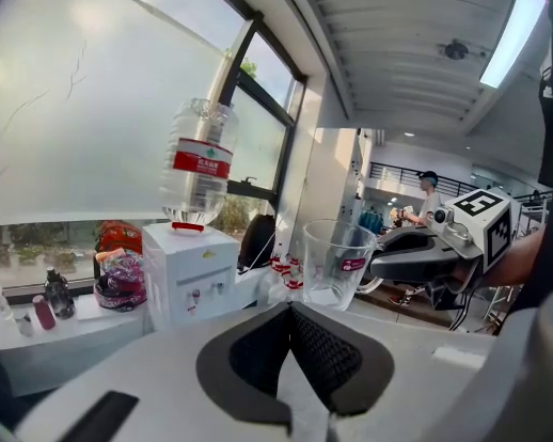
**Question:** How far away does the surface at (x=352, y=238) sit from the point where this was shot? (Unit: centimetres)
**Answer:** Maybe 17.0 cm.

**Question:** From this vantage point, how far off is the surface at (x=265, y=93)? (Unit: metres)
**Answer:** 1.246 m.

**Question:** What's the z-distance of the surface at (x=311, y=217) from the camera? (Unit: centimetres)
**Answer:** Around 161.7 cm.

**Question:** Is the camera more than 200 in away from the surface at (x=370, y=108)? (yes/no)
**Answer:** No

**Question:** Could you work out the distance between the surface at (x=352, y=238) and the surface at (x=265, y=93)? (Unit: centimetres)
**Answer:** It's about 161.5 cm.

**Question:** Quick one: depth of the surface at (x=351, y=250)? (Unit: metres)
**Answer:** I'd estimate 0.133 m.

